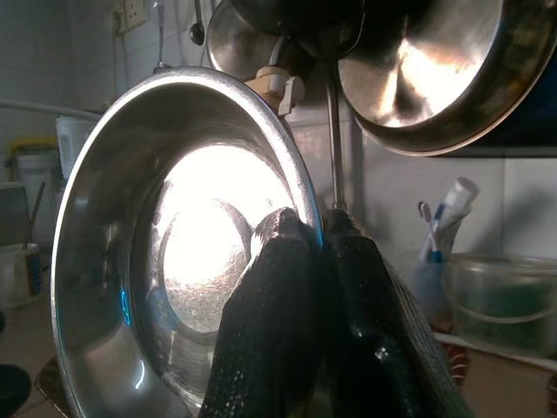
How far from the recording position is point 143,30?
0.84 m

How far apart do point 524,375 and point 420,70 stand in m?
0.34

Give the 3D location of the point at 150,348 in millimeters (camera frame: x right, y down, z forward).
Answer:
(-67, 75, 180)

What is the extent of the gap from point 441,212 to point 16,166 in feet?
3.38

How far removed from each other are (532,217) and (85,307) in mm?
484

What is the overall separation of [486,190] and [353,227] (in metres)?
0.45

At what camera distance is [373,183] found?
21.57 inches

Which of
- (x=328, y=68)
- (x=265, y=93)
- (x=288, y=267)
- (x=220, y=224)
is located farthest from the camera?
(x=328, y=68)

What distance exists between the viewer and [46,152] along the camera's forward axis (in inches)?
36.72

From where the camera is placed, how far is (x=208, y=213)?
6.48 inches

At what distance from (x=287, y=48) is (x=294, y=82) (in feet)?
0.27

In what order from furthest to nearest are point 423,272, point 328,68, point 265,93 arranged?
point 328,68 → point 423,272 → point 265,93

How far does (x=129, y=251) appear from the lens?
191 mm

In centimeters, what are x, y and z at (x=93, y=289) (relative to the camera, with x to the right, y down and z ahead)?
(-9.7, 4.5, 18.3)

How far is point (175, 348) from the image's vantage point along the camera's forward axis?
172mm

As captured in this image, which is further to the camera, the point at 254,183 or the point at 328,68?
the point at 328,68

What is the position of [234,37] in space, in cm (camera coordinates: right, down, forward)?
(-6.7, -24.9, 52.4)

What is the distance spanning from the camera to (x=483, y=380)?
1.110ft

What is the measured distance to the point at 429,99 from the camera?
1.330 feet

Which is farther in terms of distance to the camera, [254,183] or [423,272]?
[423,272]

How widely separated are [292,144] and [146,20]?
901 millimetres

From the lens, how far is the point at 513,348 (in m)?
0.36

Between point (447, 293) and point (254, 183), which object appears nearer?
point (254, 183)
